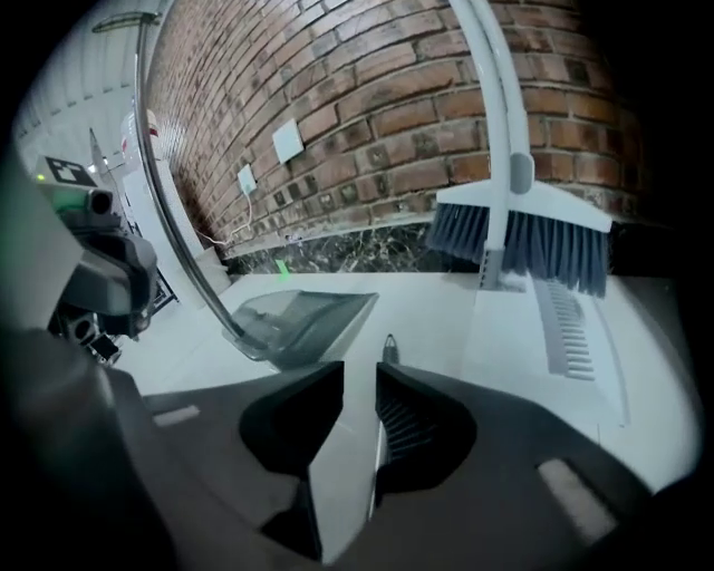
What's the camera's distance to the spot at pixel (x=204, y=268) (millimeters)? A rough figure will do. 629
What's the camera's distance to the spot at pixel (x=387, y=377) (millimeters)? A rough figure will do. 89
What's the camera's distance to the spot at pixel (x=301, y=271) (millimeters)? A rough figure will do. 577
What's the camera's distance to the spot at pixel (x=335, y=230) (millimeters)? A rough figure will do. 435
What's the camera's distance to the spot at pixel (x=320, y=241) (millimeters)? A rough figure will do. 454
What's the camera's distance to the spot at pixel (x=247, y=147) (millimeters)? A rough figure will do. 387
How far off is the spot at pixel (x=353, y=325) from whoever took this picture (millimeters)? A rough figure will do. 297
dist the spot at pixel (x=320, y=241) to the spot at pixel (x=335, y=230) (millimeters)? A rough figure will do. 53
